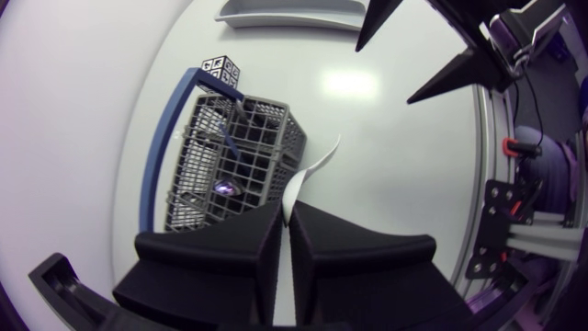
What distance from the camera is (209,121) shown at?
0.911ft

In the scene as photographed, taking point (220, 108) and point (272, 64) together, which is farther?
point (272, 64)

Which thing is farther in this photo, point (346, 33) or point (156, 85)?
point (156, 85)

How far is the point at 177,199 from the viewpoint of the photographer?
0.260 m

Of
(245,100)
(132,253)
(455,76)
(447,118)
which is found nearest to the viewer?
(455,76)

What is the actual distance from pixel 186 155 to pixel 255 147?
0.114 m

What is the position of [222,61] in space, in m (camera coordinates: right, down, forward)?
(-0.121, -0.172, 0.366)

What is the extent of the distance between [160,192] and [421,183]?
0.537 metres

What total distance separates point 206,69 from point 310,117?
0.228 metres

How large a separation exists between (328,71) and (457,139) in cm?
26.7

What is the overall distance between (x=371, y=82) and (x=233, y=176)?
277 millimetres

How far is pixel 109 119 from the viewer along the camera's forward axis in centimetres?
46.7

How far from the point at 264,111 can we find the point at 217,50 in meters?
0.327

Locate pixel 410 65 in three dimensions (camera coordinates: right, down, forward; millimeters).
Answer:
(233, -157, 315)

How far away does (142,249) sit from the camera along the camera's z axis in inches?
1.41

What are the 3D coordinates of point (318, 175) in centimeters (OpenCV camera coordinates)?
(5.3, 4.0, 32.9)

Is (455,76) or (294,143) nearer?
(455,76)

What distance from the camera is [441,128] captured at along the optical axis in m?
0.278

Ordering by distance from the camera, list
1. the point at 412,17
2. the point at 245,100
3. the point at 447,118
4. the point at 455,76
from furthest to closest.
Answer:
the point at 412,17 → the point at 447,118 → the point at 245,100 → the point at 455,76

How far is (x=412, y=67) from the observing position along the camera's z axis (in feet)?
1.026

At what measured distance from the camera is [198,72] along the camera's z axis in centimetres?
17.8

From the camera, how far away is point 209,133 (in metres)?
0.267

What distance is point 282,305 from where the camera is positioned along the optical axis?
0.296 meters
